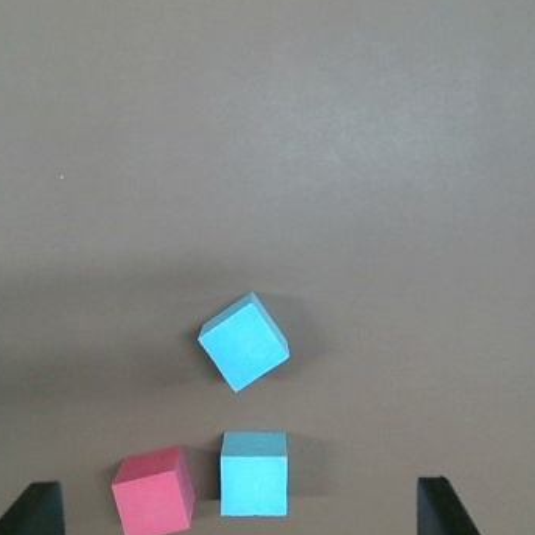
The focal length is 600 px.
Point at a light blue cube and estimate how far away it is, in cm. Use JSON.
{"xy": [241, 339], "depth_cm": 53.4}
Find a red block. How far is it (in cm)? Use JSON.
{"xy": [151, 487], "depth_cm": 54.9}
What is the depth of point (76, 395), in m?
0.594
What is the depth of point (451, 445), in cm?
61.5
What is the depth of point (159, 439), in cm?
60.3
